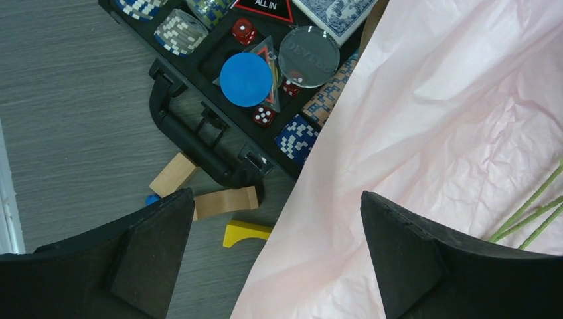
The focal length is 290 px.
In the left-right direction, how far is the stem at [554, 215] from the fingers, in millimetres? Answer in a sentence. Taken left-right from the claw, the stem at [554, 215] is located 308 millimetres right.
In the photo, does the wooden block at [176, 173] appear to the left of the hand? Yes.
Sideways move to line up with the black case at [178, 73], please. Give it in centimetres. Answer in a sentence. Lining my fingers up with the black case at [178, 73] takes a sideways move of 9.5 centimetres left.
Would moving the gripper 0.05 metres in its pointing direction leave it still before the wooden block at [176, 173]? Yes.
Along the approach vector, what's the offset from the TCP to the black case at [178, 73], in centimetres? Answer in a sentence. The black case at [178, 73] lies ahead of the gripper tips, along the gripper axis, by 15.9 centimetres.
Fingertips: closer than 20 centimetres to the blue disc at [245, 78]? Yes.
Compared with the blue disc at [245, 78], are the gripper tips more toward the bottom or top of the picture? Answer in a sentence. The gripper tips are nearer the bottom of the picture than the blue disc at [245, 78].
